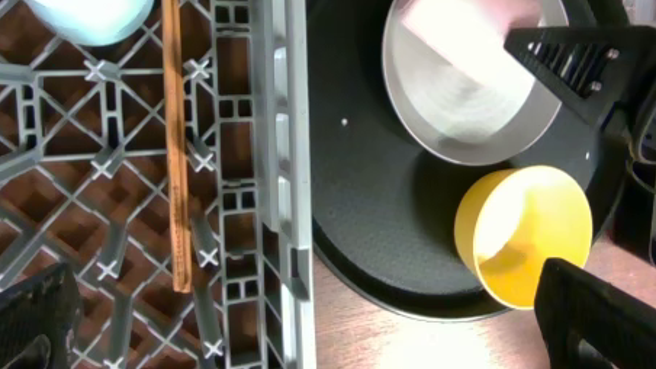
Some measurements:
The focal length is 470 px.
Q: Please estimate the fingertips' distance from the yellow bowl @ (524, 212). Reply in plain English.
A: Right now, the yellow bowl @ (524, 212) is 398 millimetres from the gripper tips.
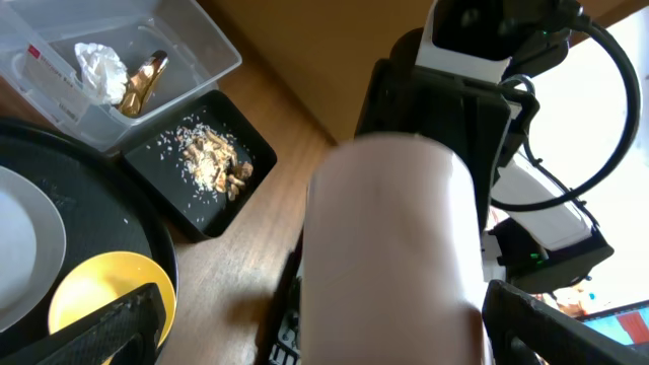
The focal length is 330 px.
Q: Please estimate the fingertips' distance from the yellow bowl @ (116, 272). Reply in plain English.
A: Right now, the yellow bowl @ (116, 272) is 383 millimetres from the gripper tips.
